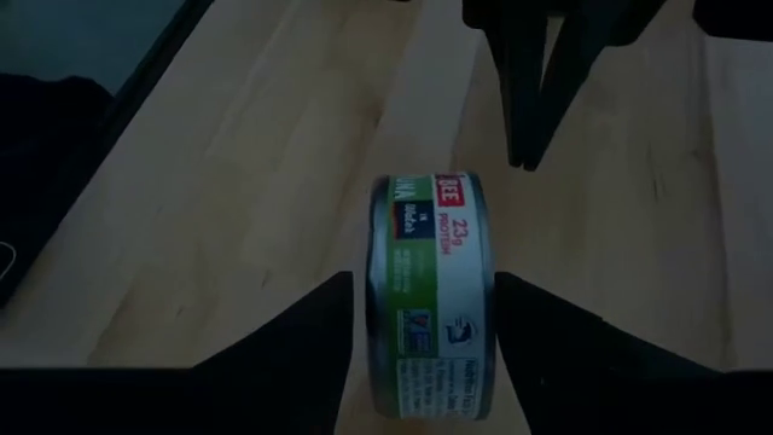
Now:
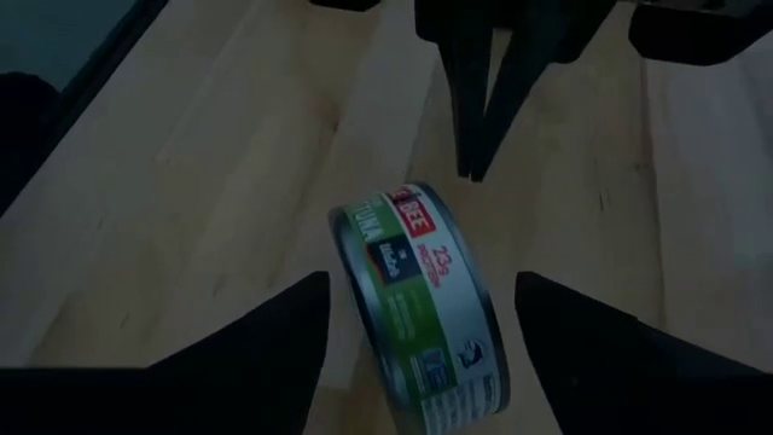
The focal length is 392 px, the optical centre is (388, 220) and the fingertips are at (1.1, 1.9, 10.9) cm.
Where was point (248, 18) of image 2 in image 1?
[289, 15]
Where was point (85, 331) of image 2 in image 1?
[142, 324]
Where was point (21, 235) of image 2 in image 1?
[82, 233]
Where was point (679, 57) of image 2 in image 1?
[749, 34]
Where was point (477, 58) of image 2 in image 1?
[529, 41]
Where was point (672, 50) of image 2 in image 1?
[744, 25]
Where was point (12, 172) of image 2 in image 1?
[73, 173]
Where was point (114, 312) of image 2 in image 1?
[168, 305]
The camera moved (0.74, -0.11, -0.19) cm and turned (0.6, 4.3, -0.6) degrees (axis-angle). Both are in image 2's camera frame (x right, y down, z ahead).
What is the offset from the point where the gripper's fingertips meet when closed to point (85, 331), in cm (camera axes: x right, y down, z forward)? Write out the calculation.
Match in image 1: (142, 324)
Lens distortion: small, but the shift is too small to rely on once the turn is undone
Depth by eye: about 17.6 cm
Right of the camera: about -13.8 cm
Down from the camera: about 5.1 cm
From the fingertips = (right, down, depth) - fingertips = (-13.8, 5.1, 17.6) - (1.1, 1.9, 10.9) = (-14.9, 3.2, 6.7) cm
Would the fingertips close on that exact spot? no
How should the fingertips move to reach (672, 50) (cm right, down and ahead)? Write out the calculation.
Match in image 1: (744, 25)
Lens distortion: small
With the camera's turn undone = (744, 25) rotated by (-0.6, -4.3, 0.6) degrees = (694, 45)
Parallax in x = 694 - 672 = 22 px
Pixels from centre = 694 - 388 = 306 px
Depth = (focal length * move right - pixels from centre * move ahead) / parallax = (392 * 0.74 - 306 * (-0.19)) / 22 = (290.08 - (-58.14)) / 22 = 348.22 / 22 = 15.8 cm
Right of the camera: about 11.6 cm
Down from the camera: about -6.9 cm
From the fingertips = (right, down, depth) - fingertips = (11.6, -6.9, 15.8) - (1.1, 1.9, 10.9) = (10.5, -8.8, 4.9) cm
Would the fingertips close on that exact spot? no
